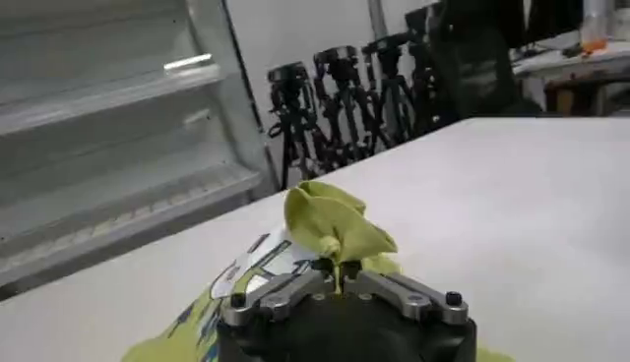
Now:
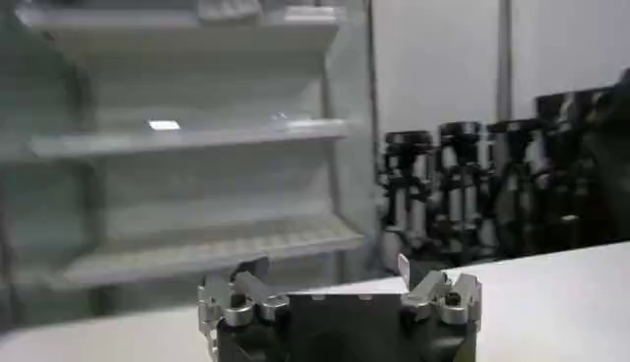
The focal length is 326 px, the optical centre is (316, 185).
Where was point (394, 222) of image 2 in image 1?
[297, 156]
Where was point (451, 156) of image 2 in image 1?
[331, 83]
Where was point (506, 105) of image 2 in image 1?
[380, 25]
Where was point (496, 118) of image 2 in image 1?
[373, 38]
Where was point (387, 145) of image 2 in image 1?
[271, 83]
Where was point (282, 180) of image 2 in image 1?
[175, 139]
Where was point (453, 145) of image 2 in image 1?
[330, 72]
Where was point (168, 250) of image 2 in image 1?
[66, 235]
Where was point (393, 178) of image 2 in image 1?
[282, 114]
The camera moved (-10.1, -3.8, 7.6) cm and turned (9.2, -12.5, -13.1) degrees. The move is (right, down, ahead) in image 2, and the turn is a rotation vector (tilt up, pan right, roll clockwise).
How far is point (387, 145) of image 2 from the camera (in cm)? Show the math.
In image 1: (271, 83)
Lens distortion: small
Without the rotation = (271, 83) rotated by (-9.2, 12.5, 13.1) degrees = (360, 139)
Shift in x = 360 - 387 = -27 px
Pixels from centre = 360 - 316 = 44 px
Depth = (focal length * move right - pixels from centre * move ahead) / shift = (326 * (-10.1) - 44 * 7.6) / (-27) = (-3292.6 - 334.4) / (-27) = -3627 / (-27) = 134.3 cm
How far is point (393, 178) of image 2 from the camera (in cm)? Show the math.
In image 1: (282, 114)
Lens distortion: small
Without the rotation = (282, 114) rotated by (-9.2, 12.5, 13.1) degrees = (364, 169)
Shift in x = 364 - 393 = -29 px
Pixels from centre = 364 - 316 = 48 px
Depth = (focal length * move right - pixels from centre * move ahead) / shift = (326 * (-10.1) - 48 * 7.6) / (-29) = (-3292.6 - 364.8) / (-29) = -3657.4 / (-29) = 126.1 cm
